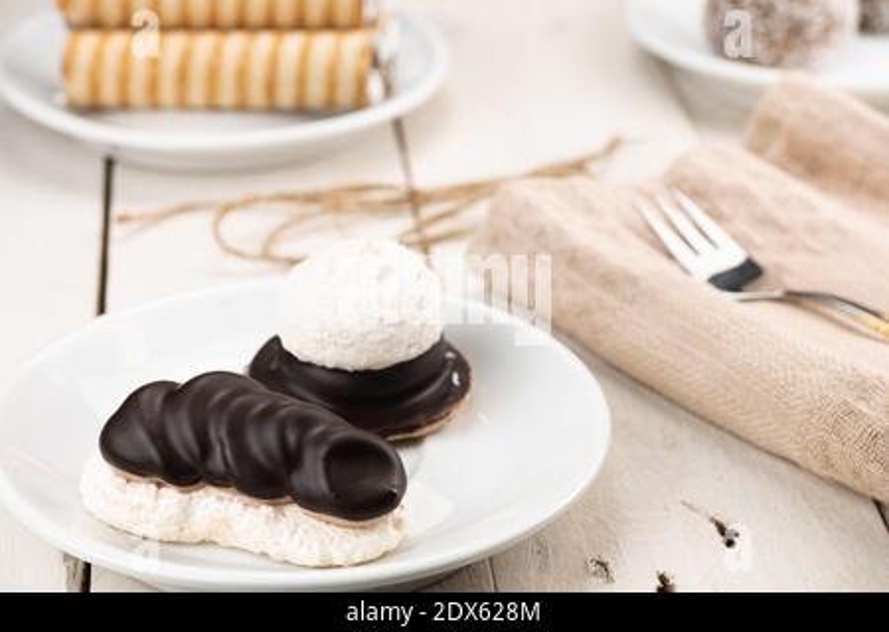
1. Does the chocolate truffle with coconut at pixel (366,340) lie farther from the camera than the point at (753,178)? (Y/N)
N
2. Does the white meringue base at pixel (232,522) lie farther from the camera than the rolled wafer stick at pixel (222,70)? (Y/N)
N
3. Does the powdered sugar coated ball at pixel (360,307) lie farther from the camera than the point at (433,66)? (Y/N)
N
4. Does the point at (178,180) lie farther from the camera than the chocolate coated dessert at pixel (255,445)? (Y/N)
Y
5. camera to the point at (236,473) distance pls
I'd estimate 58.0 cm.
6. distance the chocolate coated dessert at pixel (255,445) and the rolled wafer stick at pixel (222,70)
I'd say 30.3 cm.
